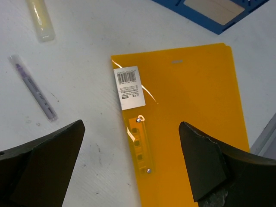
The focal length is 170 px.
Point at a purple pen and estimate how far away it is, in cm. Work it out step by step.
Location: (34, 86)
Opposite edges: (12, 55), (55, 120)
Size in the image = √((55 - 12)² + (120 - 55)²) = 78 px
Real size ≈ 12.5 cm
Depth = focal length × real size / size in the image = 170 × 12.5 / 78 = 27.2 cm
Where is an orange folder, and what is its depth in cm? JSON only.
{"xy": [189, 108], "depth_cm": 31.9}
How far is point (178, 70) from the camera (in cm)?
31.9
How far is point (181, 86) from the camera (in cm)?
31.9
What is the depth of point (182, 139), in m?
0.144
